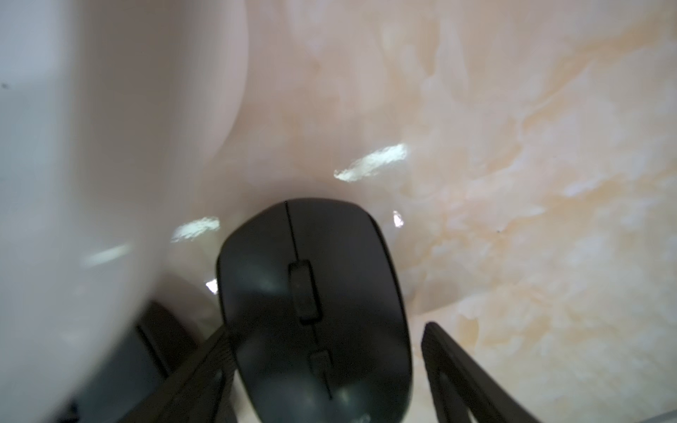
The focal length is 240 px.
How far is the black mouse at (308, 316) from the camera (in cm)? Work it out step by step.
True size: about 5.1 cm
Opposite edges: (230, 332), (401, 299)
Apparent size = sqrt((401 - 230)^2 + (332 - 299)^2) = 174 px
Depth = focal length * true size / apparent size = 240 * 5.1 / 174 = 7.0 cm
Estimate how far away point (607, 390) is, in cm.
13.9
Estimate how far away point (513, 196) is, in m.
0.091
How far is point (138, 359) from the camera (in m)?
0.077
